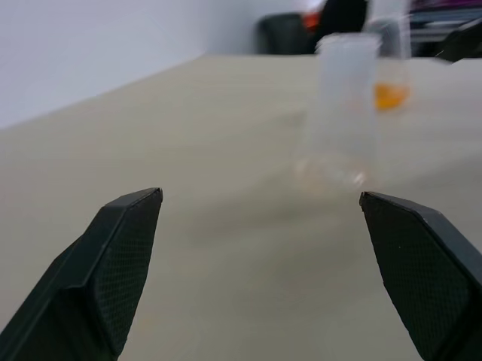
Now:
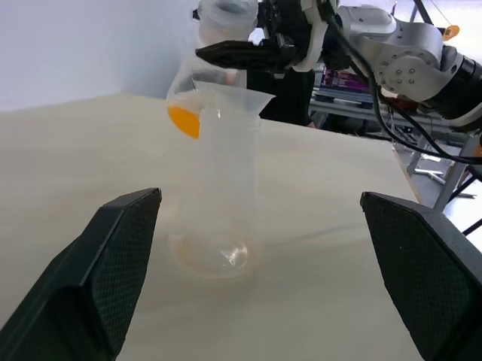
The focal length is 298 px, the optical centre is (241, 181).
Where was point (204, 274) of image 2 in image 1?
[322, 190]
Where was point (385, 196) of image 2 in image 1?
on the gripper
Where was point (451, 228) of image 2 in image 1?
on the gripper
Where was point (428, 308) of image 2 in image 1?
on the gripper
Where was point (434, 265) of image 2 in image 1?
on the gripper
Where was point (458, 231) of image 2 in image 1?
on the gripper
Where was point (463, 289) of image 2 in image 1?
on the gripper
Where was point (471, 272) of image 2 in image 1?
on the gripper
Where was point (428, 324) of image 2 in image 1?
on the gripper
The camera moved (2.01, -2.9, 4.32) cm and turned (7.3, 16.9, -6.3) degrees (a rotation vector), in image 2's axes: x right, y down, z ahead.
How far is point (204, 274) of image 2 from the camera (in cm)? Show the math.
In image 1: (322, 190)
Lens distortion: small
With the camera's turn undone = (322, 190) rotated by (-7.3, -16.9, 6.3) degrees = (229, 231)
Shift in y = 231 - 274 = -43 px
Pixels from centre = 231 - 181 = 50 px
Depth = (focal length * move down - pixels from centre * move ahead) / shift = (298 * (-2.9) - 50 * 4.32) / (-43) = (-864.2 - 216) / (-43) = -1080.2 / (-43) = 25.1 cm
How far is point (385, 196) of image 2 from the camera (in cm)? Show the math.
In image 1: it moves with the camera, so can't triangulate
Depth by eye ≈ 9.1 cm
